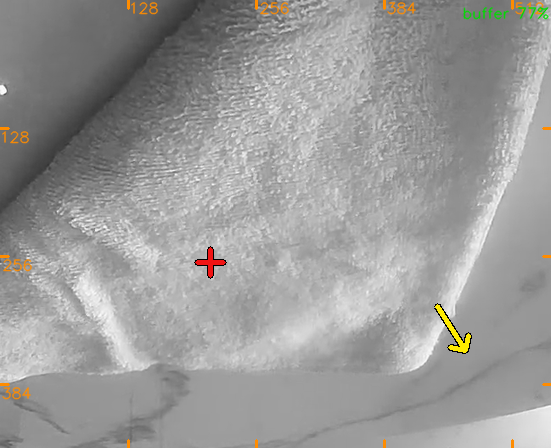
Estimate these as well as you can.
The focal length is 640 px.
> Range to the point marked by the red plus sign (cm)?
24.0 cm
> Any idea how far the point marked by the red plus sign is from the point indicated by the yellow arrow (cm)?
22.1 cm
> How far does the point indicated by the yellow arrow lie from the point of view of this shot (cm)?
39.1 cm
